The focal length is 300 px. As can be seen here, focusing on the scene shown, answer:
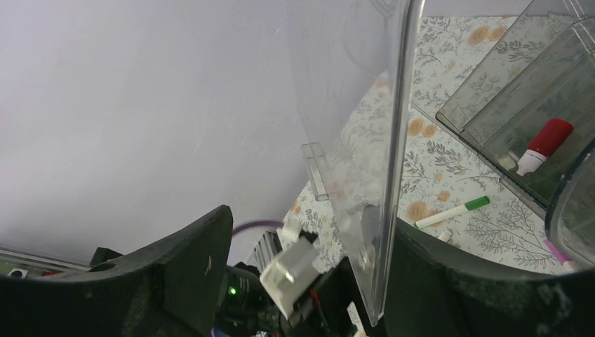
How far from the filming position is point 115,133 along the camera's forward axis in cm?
73.5

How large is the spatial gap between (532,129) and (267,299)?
40.9cm

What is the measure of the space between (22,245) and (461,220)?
1.036m

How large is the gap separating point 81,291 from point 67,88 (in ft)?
2.657

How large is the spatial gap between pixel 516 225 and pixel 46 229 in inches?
40.59

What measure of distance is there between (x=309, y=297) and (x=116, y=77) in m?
0.672

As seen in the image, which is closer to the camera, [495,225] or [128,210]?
[495,225]

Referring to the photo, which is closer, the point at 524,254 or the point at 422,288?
the point at 422,288

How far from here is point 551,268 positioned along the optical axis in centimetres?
34.4

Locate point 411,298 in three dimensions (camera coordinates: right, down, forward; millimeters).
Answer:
(32, 36, 87)

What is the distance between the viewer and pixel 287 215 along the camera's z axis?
913mm

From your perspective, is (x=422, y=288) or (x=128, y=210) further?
(x=128, y=210)

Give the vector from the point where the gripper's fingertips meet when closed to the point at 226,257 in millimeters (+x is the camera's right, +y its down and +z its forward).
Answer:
(-32, 19, -15)

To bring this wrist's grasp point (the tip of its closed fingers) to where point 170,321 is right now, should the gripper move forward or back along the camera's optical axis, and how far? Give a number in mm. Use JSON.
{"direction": "back", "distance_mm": 71}

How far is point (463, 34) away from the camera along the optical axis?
23.76 inches

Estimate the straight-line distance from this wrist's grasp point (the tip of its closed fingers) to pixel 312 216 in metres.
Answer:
0.656

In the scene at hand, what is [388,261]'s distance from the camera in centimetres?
11.0

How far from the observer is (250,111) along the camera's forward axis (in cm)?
80.6

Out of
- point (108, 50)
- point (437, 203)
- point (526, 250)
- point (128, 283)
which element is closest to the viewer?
point (128, 283)

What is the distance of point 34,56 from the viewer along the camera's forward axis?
2.050 feet

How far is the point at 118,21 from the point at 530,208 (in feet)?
2.681

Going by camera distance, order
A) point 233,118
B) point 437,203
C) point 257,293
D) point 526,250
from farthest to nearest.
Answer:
1. point 233,118
2. point 437,203
3. point 526,250
4. point 257,293

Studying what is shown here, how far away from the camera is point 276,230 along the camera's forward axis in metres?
0.923

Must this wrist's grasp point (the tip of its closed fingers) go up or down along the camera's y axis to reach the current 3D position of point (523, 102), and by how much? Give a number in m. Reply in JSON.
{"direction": "up", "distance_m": 0.110}

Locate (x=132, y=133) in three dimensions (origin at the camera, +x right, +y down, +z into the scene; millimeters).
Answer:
(-414, -95, 747)

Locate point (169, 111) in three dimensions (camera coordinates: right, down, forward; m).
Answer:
(-0.324, -0.150, 0.748)

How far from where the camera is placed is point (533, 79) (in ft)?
1.257
